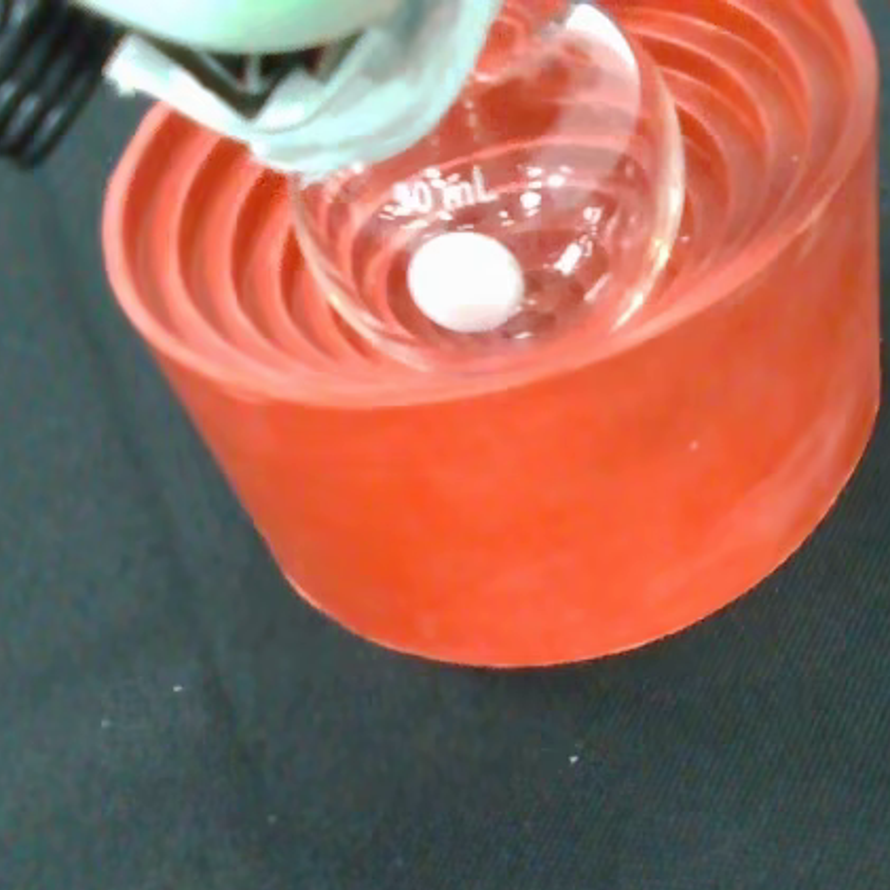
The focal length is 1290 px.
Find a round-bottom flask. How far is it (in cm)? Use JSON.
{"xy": [518, 231], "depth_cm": 14.7}
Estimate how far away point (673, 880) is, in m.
0.145
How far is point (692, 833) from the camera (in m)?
0.148
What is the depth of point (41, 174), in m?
0.260
